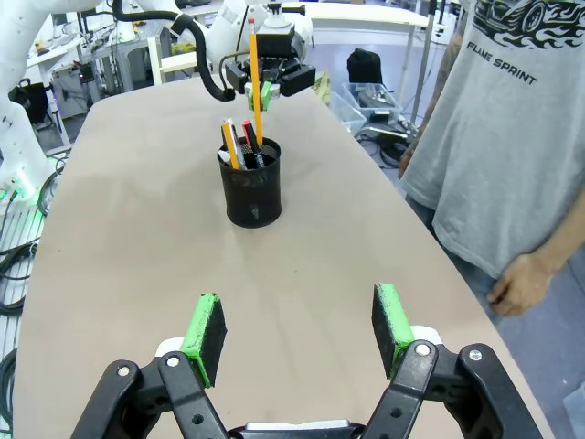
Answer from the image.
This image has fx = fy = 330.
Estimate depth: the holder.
41.0 cm

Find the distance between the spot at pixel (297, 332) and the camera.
34.4 cm

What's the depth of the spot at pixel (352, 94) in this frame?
257.4 cm

